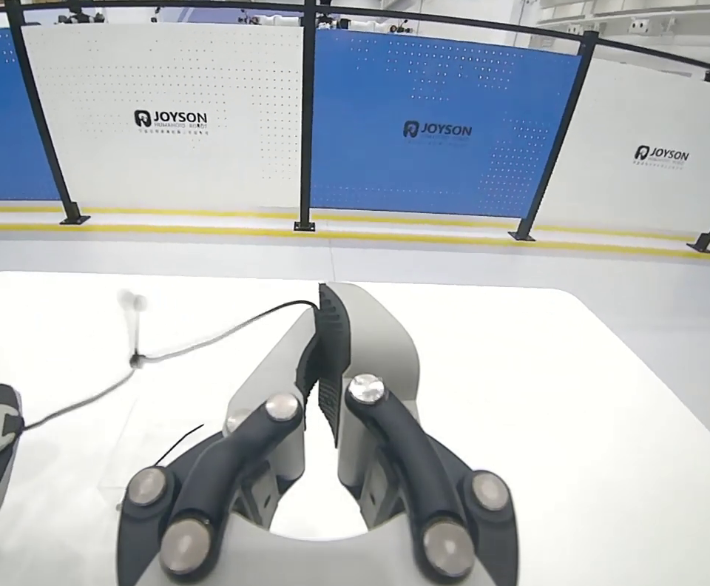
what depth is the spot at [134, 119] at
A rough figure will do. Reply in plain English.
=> Measured from the camera, the spot at [134, 119] is 178 cm away.
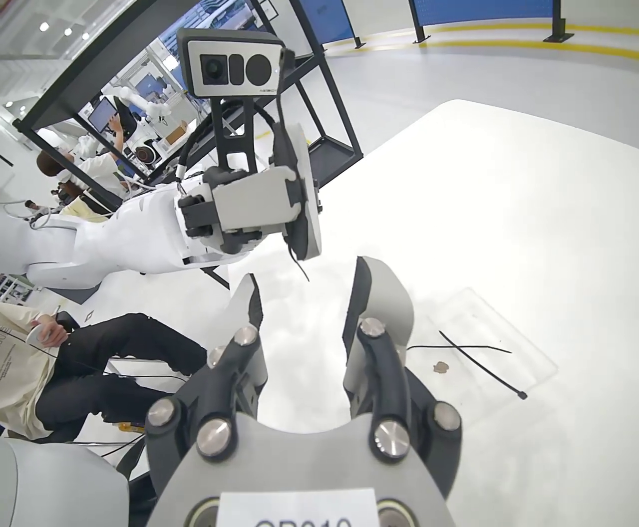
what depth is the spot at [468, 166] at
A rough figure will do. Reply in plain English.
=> Measured from the camera, the spot at [468, 166] is 36 cm away.
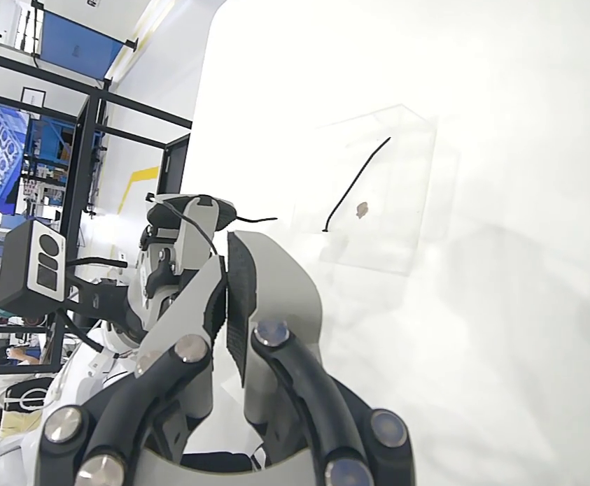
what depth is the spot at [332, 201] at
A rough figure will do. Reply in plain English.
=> Measured from the camera, the spot at [332, 201] is 34 cm away.
